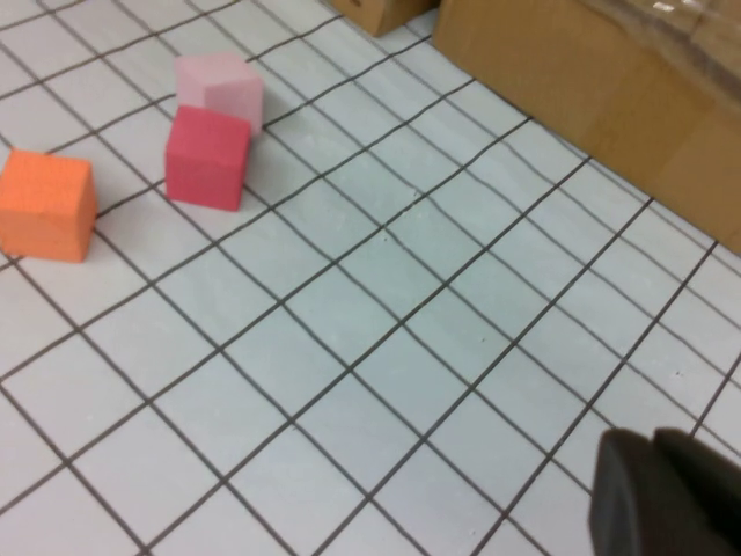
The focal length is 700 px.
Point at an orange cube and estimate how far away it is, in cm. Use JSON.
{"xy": [46, 206], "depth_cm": 30.4}
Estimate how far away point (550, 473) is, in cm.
33.2
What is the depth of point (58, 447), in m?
0.284
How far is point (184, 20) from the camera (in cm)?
45.2
